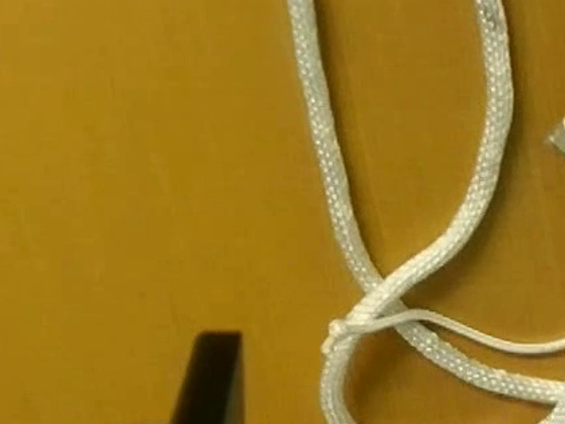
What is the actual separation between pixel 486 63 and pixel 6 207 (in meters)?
0.296

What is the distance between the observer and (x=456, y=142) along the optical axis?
0.545 meters

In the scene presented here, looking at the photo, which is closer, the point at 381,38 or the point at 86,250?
the point at 381,38

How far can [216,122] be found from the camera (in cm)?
56.3

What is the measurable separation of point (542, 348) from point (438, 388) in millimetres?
67

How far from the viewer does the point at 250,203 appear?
1.882ft

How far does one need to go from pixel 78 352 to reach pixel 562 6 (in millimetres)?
355

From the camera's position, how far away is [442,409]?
59.2cm

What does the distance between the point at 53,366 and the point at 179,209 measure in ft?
0.456

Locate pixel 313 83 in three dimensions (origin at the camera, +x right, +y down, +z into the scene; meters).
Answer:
(0.017, -0.071, 0.544)

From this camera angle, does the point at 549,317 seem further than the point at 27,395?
No

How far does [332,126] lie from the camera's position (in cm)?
55.0

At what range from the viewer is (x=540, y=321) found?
1.859 feet

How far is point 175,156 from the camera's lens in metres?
0.573

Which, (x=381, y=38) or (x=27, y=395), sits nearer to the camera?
(x=381, y=38)

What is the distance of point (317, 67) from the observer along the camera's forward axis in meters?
0.542

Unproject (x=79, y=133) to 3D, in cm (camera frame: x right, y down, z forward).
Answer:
(-11.7, -4.6, 57.9)

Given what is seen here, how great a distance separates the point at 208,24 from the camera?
54.8 cm

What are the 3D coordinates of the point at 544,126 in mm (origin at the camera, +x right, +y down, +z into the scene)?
(144, -47, 536)

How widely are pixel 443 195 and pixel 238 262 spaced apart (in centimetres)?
12.8

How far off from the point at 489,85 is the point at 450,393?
18.8 centimetres
